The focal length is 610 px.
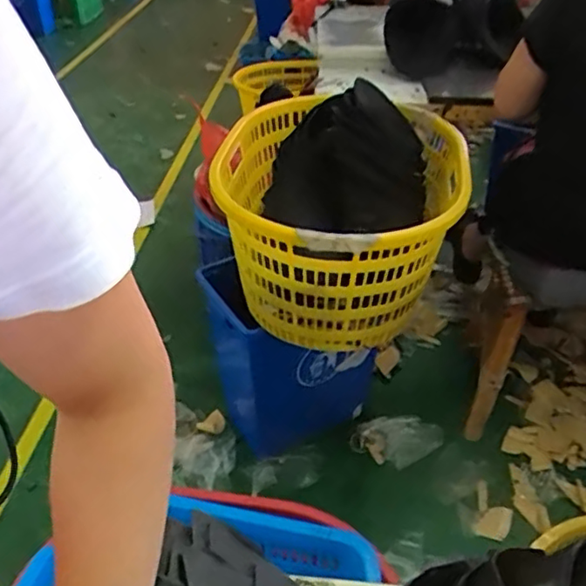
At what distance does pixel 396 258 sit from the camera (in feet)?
3.292

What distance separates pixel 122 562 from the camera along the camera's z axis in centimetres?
35.5

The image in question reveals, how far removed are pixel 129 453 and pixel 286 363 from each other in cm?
95.2

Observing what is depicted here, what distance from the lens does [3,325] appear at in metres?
0.287

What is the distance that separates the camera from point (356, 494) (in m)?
1.435

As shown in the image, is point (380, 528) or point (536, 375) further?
point (536, 375)

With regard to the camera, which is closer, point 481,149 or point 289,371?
point 289,371

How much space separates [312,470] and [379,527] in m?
0.217

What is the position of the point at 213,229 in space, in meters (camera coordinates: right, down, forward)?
(-0.234, -0.185, 1.799)

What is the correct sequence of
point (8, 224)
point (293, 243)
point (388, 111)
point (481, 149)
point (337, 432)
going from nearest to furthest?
point (8, 224) < point (293, 243) < point (388, 111) < point (337, 432) < point (481, 149)

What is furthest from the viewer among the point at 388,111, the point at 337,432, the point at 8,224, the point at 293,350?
the point at 337,432

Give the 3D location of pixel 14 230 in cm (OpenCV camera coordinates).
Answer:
(-10.2, -2.3, 22.4)

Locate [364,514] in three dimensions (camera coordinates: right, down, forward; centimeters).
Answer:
(16.0, 49.9, 138.6)

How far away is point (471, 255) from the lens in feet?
6.344

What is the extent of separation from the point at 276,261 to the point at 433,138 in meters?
0.530

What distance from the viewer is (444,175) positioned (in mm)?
1252

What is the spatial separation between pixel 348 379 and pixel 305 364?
0.655 feet

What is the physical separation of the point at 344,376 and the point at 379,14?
3.574ft

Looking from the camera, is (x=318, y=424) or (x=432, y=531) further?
(x=318, y=424)

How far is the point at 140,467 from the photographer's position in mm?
354

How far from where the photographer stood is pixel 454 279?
205.4cm

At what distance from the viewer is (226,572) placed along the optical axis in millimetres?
484

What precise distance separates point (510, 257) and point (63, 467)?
118.1 centimetres
